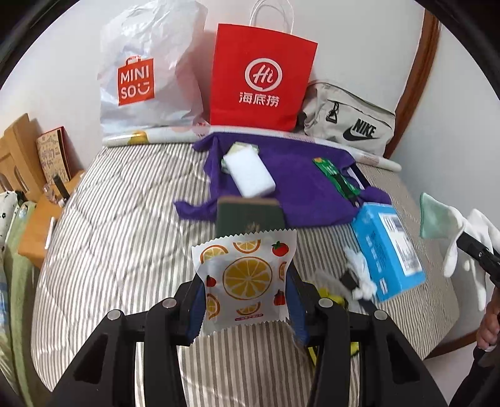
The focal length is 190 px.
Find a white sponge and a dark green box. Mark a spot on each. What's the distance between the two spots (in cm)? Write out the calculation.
White sponge: at (250, 172), depth ≈ 27.7 cm
Dark green box: at (250, 216), depth ≈ 21.1 cm
Difference in the image plane ≈ 6.4 cm
Depth difference = 27.7 − 21.1 = 6.6 cm
Total distance = √(difference in the image plane² + depth difference²) = √(6.4² + 6.6²) = 9.2 cm
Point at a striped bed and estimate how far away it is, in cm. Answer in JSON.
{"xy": [125, 225], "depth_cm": 24.3}
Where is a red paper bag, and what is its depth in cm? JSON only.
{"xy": [259, 78], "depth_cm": 35.2}
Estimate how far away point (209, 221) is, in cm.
27.4
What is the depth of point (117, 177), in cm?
30.1
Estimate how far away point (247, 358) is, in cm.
17.0
